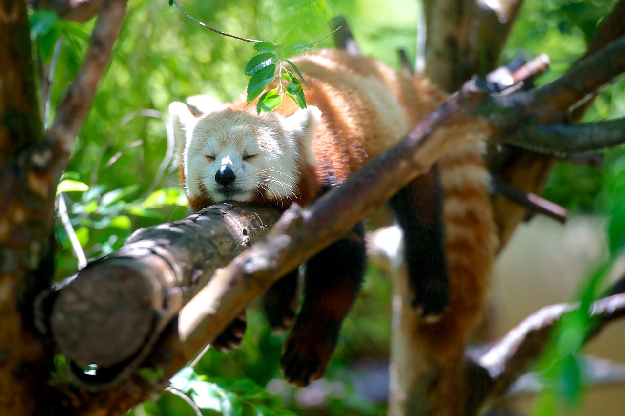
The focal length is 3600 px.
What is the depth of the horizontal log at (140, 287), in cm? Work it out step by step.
Edges: (62, 352), (264, 206)
True span ≈ 26.4 cm
Apparent span = √((264 − 62)² + (352 − 206)²) = 249 px
Depth = focal length × true span ÷ apparent span = 3600 × 26.4 ÷ 249 = 381.7 cm
